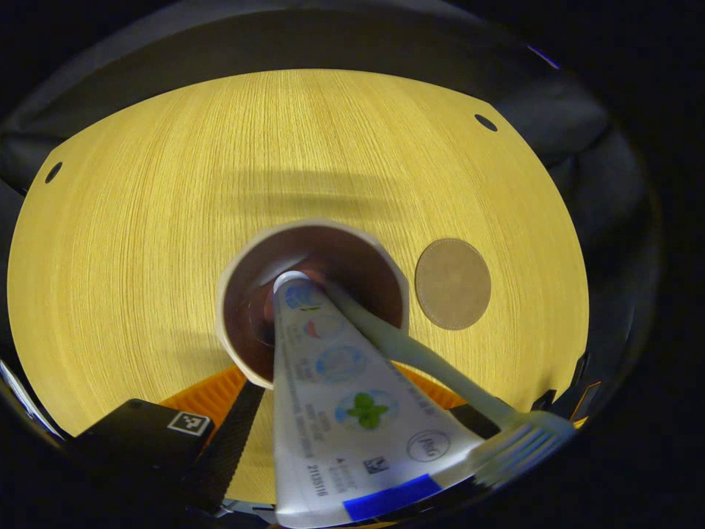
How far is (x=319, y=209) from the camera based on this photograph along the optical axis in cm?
22.4

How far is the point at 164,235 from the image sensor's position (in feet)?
0.587

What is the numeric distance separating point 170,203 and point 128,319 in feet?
0.491

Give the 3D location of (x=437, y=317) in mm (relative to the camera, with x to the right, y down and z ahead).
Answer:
(86, 59, 218)

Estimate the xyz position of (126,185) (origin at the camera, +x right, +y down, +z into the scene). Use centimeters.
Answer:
(-27.8, -12.1, 17.6)

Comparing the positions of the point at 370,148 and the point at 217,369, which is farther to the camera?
the point at 370,148

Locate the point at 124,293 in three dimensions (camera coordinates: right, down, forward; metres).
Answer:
(-0.228, 0.032, 0.151)

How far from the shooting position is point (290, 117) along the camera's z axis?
253mm

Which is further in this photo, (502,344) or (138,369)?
(502,344)

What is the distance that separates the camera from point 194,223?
0.626 feet

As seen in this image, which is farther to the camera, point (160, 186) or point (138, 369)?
point (160, 186)

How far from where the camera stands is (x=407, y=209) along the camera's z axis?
24.4 cm

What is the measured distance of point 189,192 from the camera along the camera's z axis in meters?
0.196

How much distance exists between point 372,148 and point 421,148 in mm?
73

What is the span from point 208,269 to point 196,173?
0.434ft

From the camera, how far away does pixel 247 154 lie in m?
0.224

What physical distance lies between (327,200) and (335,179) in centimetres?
3.2

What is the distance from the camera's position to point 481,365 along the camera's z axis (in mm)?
221

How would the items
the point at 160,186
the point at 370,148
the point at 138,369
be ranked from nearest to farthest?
the point at 138,369
the point at 160,186
the point at 370,148

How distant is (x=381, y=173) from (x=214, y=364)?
0.284m

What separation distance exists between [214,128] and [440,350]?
40.8 cm

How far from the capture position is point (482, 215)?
0.887ft

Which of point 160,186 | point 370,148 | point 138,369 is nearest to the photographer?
point 138,369
